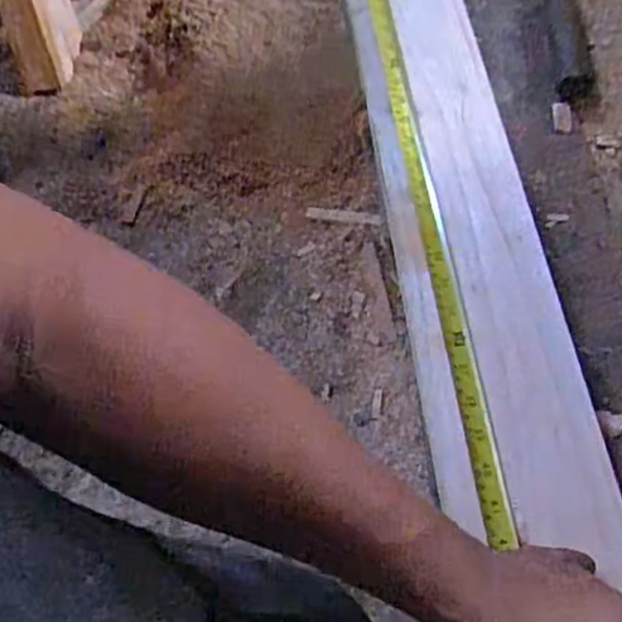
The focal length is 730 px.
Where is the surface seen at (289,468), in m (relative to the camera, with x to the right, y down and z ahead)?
(-0.009, 0.070, 0.320)

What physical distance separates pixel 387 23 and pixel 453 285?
0.317 metres

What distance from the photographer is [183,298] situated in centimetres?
32.2

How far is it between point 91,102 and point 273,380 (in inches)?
74.93

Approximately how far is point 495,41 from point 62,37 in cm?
148.0

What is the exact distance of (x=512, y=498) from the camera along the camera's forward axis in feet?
1.509

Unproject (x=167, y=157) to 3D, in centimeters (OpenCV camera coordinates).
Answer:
(-34.4, -37.2, 185.1)

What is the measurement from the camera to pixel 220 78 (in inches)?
74.29

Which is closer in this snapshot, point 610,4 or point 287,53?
point 610,4

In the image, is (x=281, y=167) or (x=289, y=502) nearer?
(x=289, y=502)

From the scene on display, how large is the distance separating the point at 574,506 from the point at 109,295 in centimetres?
31.7

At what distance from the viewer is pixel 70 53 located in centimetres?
200.0

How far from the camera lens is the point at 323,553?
13.41 inches

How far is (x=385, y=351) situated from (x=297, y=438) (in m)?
1.162

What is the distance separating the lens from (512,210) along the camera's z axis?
1.901ft

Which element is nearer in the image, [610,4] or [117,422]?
[117,422]

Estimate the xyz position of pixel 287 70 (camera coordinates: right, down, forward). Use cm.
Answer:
(-5.3, -58.4, 183.3)

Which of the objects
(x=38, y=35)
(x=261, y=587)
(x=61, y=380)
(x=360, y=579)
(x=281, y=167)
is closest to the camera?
(x=61, y=380)

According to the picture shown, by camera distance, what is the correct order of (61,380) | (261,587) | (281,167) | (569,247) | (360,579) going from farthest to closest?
(281,167) → (261,587) → (569,247) → (360,579) → (61,380)

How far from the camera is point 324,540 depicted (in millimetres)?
336

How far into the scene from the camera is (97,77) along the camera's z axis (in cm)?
206.8

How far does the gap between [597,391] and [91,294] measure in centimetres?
41.1

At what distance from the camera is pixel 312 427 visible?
0.320 metres
